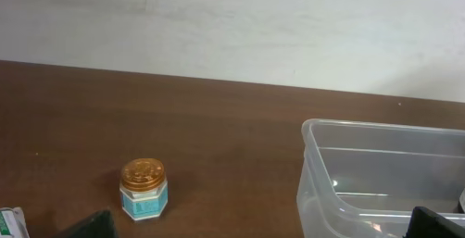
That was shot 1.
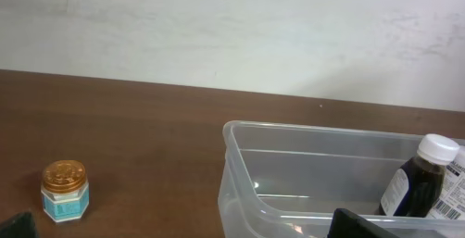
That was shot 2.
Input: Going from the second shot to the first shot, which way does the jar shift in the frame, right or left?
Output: Right.
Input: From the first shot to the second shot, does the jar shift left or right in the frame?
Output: Left.
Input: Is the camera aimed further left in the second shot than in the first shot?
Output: No.
